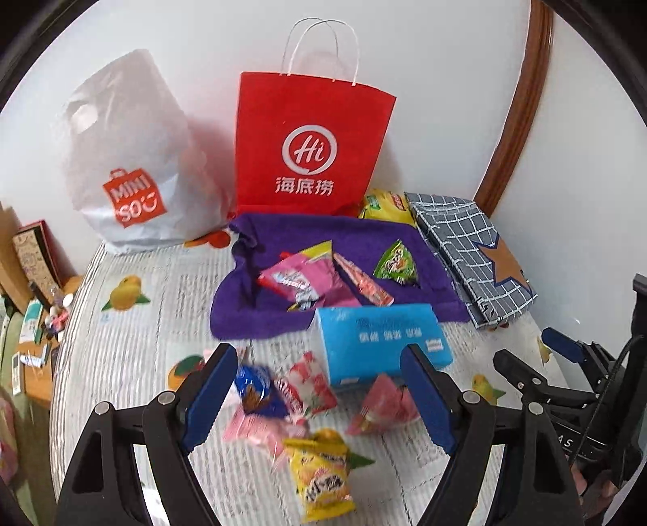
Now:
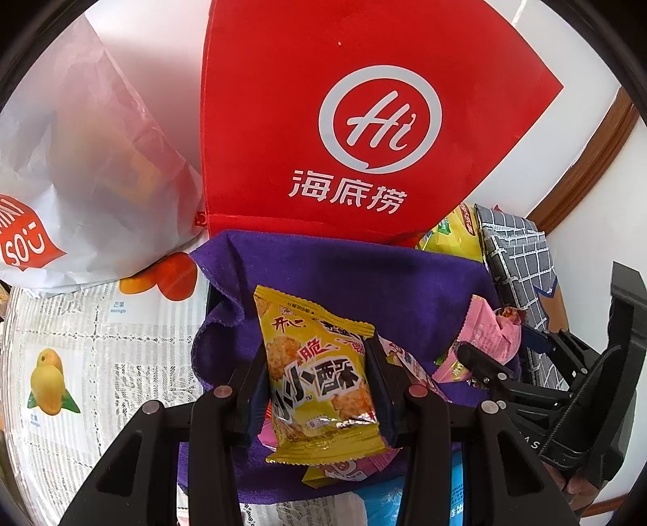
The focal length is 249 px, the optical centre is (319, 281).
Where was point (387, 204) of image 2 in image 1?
[324, 189]
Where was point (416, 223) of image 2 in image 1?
[345, 198]
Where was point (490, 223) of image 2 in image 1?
[418, 202]
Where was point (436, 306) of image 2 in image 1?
[375, 249]
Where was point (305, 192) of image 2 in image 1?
[283, 189]
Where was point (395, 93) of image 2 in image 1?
[311, 136]
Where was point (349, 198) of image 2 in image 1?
[304, 189]
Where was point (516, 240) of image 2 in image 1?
[446, 211]
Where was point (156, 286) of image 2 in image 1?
[208, 242]
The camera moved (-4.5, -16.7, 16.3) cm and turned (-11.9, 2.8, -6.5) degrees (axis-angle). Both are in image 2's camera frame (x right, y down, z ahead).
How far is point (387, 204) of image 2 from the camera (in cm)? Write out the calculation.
Match in image 1: (324, 189)
Lens distortion: small
With the camera's turn undone = (324, 189) rotated by (11.9, -2.8, 6.5) degrees = (326, 125)
Parallax in y = 125 - 204 = -79 px
Pixels from centre = 125 - 281 = -156 px
Depth = (focal length * move down - pixels from centre * move ahead) / parallax = (249 * (-16.7) - (-156) * 16.3) / (-79) = (-4158.3 - (-2542.8)) / (-79) = -1615.5 / (-79) = 20.4 cm
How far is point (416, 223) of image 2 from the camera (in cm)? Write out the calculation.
Match in image 1: (345, 198)
Lens distortion: too large to triangulate
Depth by eye ~ 22.4 cm
